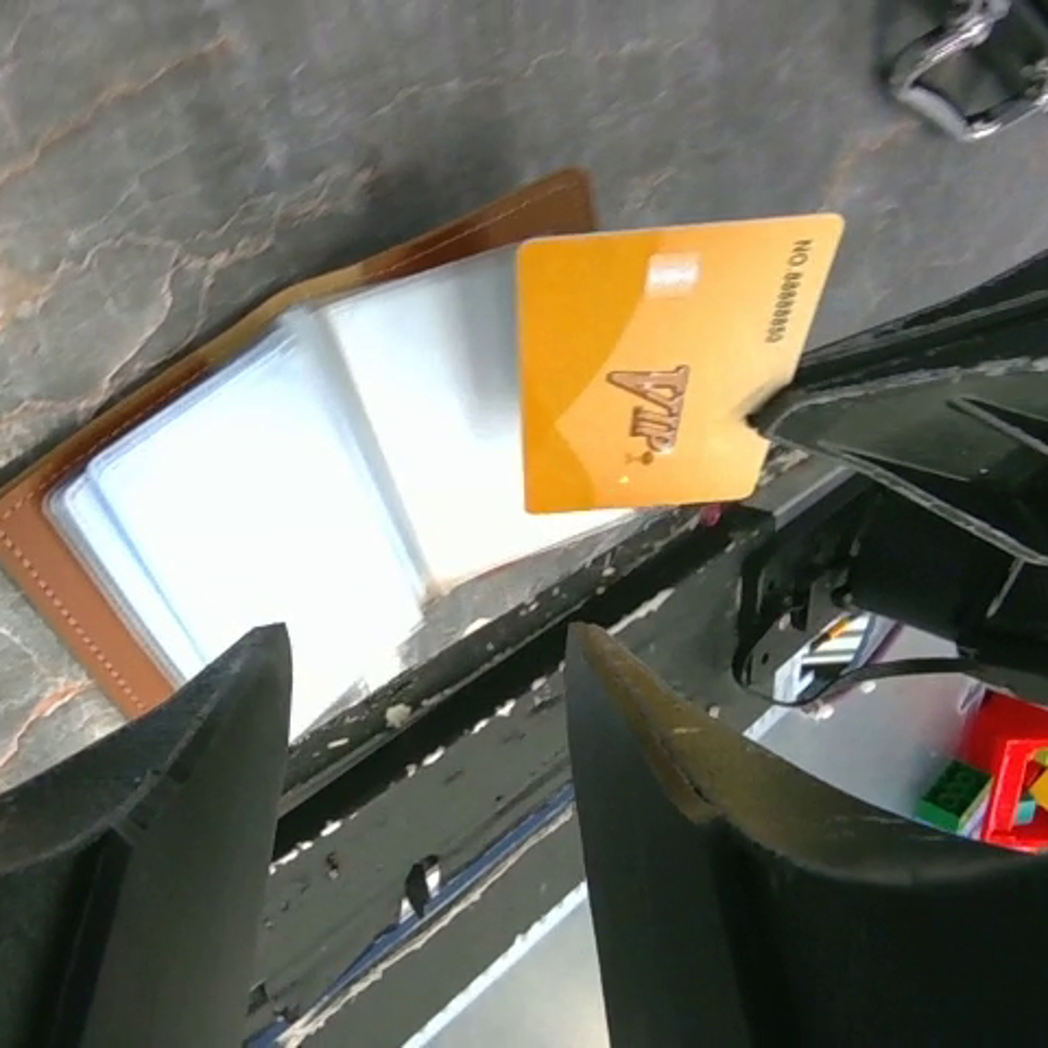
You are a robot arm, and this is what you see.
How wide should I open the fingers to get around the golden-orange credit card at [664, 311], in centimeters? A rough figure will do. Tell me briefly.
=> Measured across, the golden-orange credit card at [664, 311] comes to 5 centimeters.
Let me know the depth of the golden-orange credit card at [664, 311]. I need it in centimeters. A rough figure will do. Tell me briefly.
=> The distance between the lens and the golden-orange credit card at [664, 311] is 17 centimeters.
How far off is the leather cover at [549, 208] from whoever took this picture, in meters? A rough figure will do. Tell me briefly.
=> The distance between the lens and the leather cover at [549, 208] is 0.24 meters.
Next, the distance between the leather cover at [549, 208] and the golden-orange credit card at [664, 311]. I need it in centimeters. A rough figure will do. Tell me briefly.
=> The leather cover at [549, 208] and the golden-orange credit card at [664, 311] are 9 centimeters apart.
